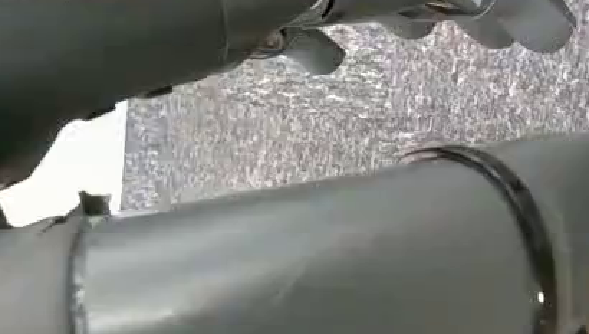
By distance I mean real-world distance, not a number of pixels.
How far is pixel x=384, y=75 located from pixel x=550, y=111?

Looks like 23.7cm.

Pixel x=384, y=75 is how far from the camera?

That's 80.2cm.

What's the range from the camera to pixel x=256, y=170?

That's 98.6cm.

Give me the depth of pixel x=430, y=121.

About 75.0cm.

Which is the far one, pixel x=236, y=91 or pixel x=418, y=81?

Farther: pixel x=236, y=91

dist pixel x=418, y=81 to pixel x=430, y=121?

About 5.4cm, straight-line.

Find the distance between pixel x=585, y=98 and the camera.

Its depth is about 60.6cm.

Compute the depth of pixel x=550, y=111 in camera coordinates.

Close to 63.4cm.

